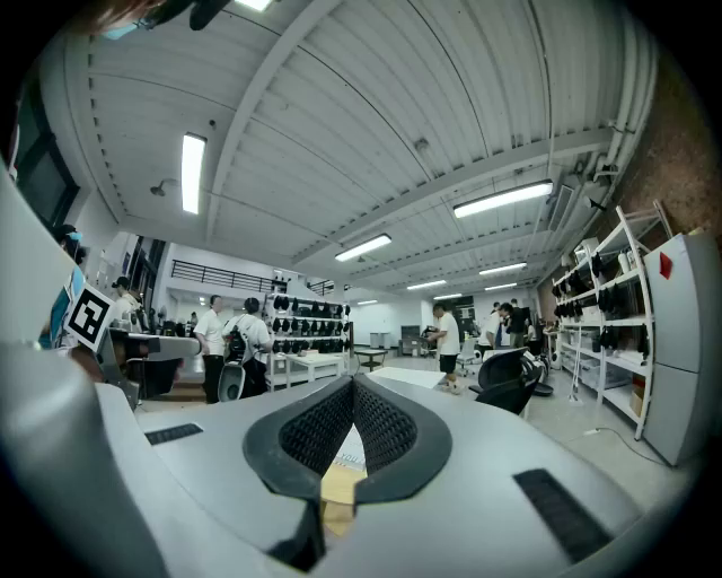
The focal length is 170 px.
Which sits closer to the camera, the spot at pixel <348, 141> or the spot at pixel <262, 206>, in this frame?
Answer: The spot at pixel <348, 141>
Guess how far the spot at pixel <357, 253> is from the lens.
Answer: 3.00 m
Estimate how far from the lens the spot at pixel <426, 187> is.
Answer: 1.81 m
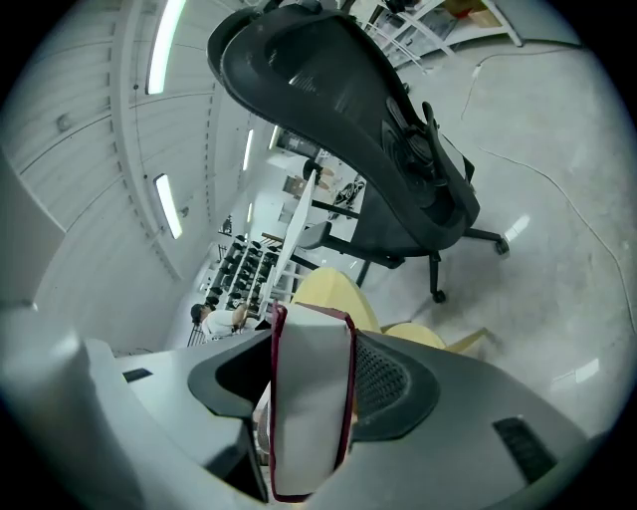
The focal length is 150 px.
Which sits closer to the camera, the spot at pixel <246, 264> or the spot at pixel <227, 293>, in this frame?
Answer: The spot at pixel <227, 293>
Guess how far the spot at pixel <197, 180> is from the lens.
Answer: 2.54 m
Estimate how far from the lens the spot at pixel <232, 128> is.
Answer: 2.72 m
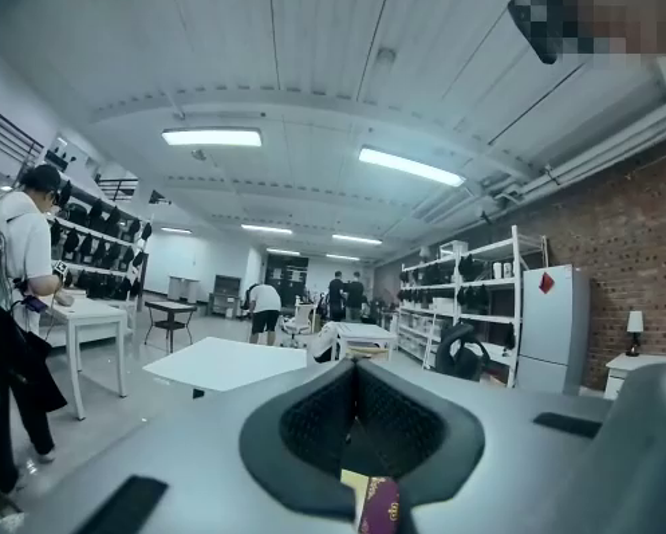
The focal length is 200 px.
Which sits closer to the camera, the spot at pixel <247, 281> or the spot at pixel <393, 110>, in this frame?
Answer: The spot at pixel <393, 110>
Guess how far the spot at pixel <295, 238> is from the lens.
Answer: 4.89 m
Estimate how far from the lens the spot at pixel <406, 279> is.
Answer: 4.19 m
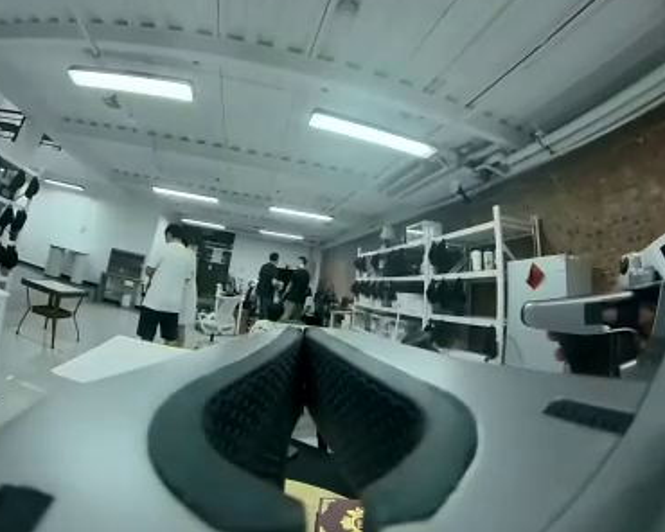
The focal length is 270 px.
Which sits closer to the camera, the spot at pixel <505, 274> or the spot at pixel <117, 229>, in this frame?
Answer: The spot at pixel <505, 274>
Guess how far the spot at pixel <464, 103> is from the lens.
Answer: 2.11 m
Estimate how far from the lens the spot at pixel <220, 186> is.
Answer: 4.50 m
